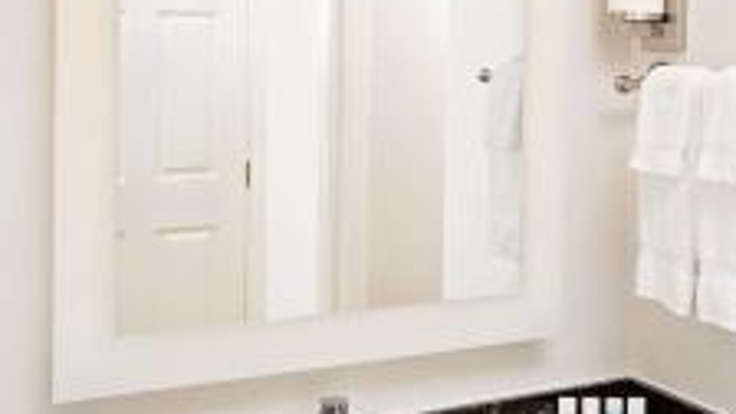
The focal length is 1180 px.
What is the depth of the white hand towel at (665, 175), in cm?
156.0
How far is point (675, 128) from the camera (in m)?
1.54
